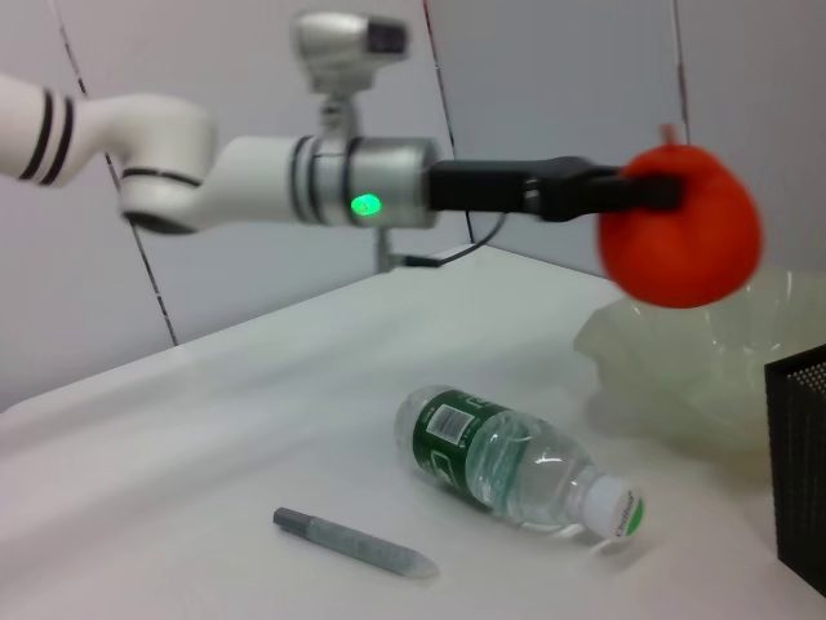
Input: The bottle: how wide? No need to be exact. Say it as you would aloud.
Output: Six centimetres
Input: Kindly provide the distance between the bottle at (503,457) and the pen holder at (795,380). No need to be exact. Say it as you would aloud.
Output: Sixteen centimetres
Input: which of the pen holder and the bottle does the camera see from farther away
Output: The bottle
